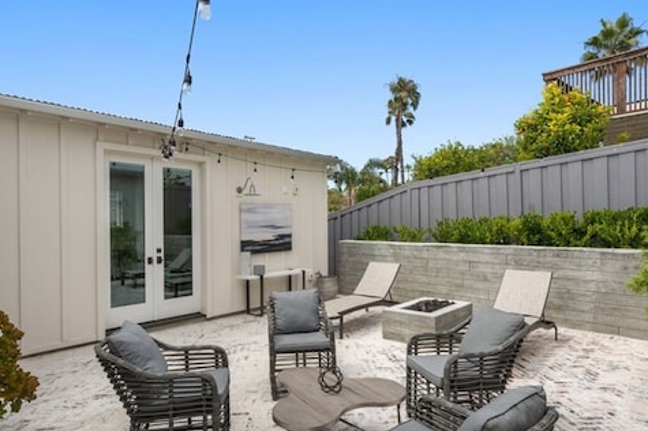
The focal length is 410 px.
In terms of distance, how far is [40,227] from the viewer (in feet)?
17.2

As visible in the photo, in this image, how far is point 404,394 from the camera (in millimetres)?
2854

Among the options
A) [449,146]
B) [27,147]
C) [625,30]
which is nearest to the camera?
[27,147]

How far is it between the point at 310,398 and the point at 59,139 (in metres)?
4.86

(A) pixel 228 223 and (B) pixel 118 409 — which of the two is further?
(A) pixel 228 223

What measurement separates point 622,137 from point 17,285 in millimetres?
10806

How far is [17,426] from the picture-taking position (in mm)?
3403

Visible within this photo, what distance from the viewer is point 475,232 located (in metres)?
7.55

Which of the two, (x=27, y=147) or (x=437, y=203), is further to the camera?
(x=437, y=203)

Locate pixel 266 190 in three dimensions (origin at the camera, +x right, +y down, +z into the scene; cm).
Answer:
(-113, -50, 807)

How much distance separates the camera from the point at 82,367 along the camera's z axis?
15.7ft

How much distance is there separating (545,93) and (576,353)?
6201 millimetres

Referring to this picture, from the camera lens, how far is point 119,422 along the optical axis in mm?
3446

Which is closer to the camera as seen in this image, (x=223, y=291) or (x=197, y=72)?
(x=197, y=72)

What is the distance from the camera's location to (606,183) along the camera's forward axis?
684 centimetres

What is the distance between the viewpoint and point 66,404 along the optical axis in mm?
3804

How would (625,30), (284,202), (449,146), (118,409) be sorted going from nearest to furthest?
(118,409)
(284,202)
(449,146)
(625,30)

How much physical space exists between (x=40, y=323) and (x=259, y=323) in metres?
3.04

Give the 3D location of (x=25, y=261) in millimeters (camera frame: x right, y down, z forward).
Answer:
(-3710, 566, 5085)

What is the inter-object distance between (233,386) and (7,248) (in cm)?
329

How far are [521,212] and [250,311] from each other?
5.42 meters

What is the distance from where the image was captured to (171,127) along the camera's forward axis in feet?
20.9

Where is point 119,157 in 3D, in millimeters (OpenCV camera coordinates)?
(-3064, -868, 6147)
